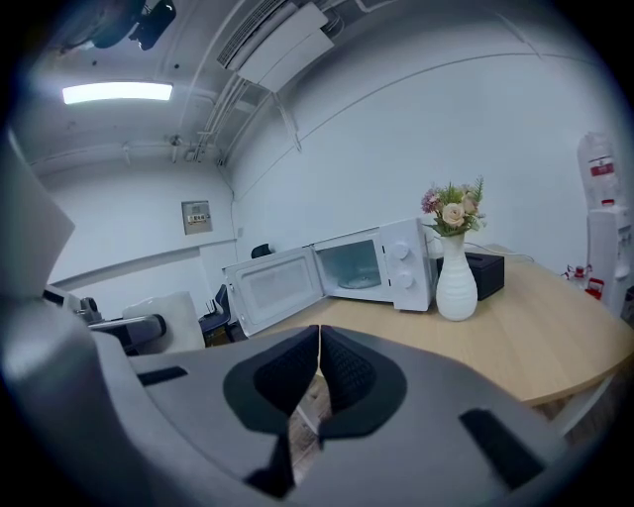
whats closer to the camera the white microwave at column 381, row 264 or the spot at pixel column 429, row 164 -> The white microwave at column 381, row 264
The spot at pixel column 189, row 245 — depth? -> 198cm
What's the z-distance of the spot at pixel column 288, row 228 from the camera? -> 180cm
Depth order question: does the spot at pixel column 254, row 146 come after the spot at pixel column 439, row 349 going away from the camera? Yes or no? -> Yes
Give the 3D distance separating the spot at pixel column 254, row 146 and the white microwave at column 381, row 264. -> 263cm
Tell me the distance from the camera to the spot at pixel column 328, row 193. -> 138cm
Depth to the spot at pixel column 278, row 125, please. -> 159cm
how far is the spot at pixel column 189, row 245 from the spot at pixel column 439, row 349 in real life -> 296cm
